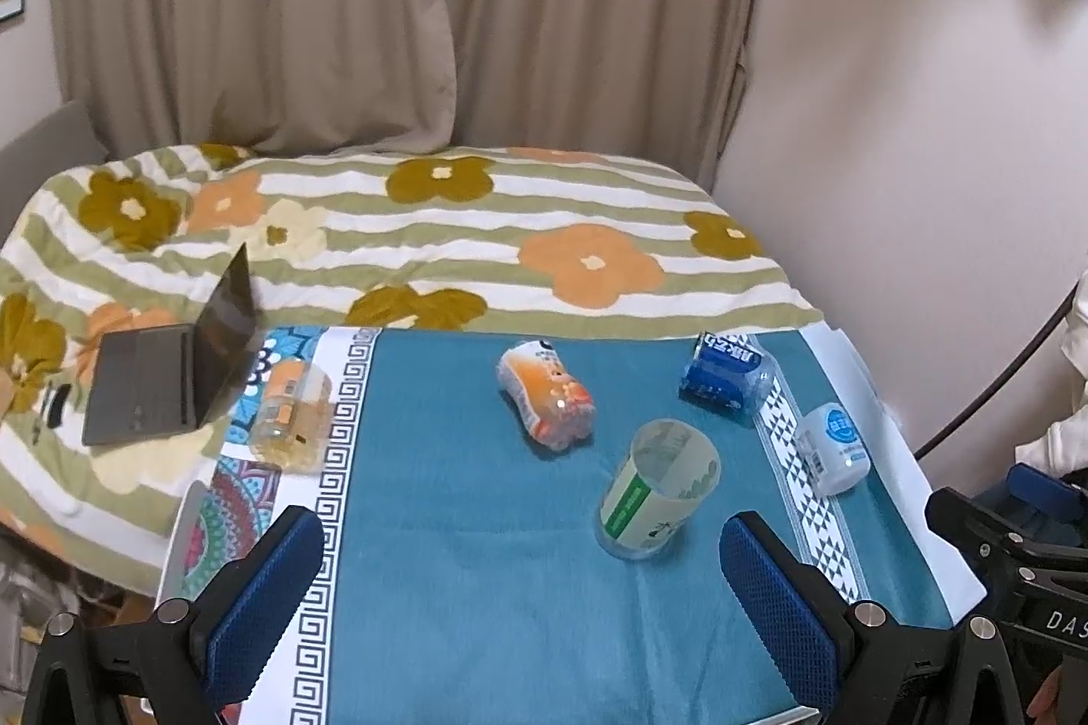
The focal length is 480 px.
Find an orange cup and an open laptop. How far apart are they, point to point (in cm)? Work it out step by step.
Orange cup: pixel (546, 394), depth ≈ 38.2 cm
Open laptop: pixel (174, 366), depth ≈ 66.0 cm
Offset in the image plane ≈ 62.7 cm
Depth offset = 66.0 - 38.2 = 27.8 cm
Total distance = sqrt(offset in the image plane^2 + depth offset^2) = sqrt(62.7^2 + 27.8^2) = 68.6 cm
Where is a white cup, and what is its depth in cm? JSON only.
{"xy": [830, 447], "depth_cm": 37.6}
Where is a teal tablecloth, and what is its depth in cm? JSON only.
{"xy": [467, 582], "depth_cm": 32.4}
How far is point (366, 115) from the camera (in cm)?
118.4
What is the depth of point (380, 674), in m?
0.268
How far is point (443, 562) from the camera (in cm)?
33.3
